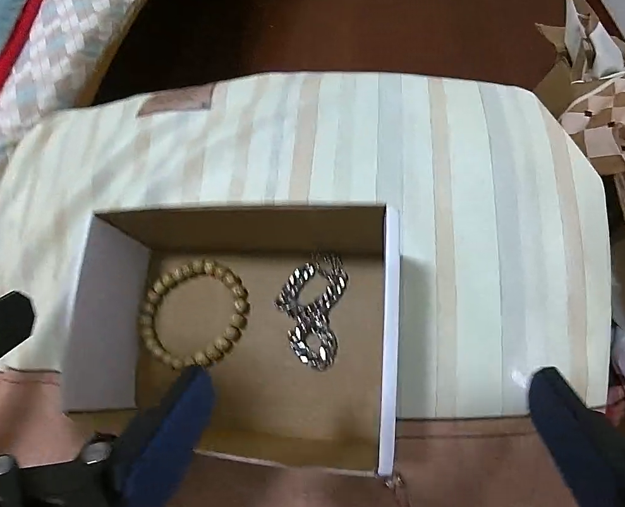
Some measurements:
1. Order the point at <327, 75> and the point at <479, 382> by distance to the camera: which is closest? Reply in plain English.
The point at <479, 382>, I think.
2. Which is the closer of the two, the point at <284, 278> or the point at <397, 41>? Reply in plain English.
Closer: the point at <284, 278>
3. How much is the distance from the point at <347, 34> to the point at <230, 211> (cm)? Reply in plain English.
Best guess: 90.4 cm.
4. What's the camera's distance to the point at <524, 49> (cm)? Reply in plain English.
Depth: 80.2 cm.
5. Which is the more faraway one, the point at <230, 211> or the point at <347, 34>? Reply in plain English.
The more distant is the point at <347, 34>.
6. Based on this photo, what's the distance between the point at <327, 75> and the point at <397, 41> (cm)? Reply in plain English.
72.6 cm or so.
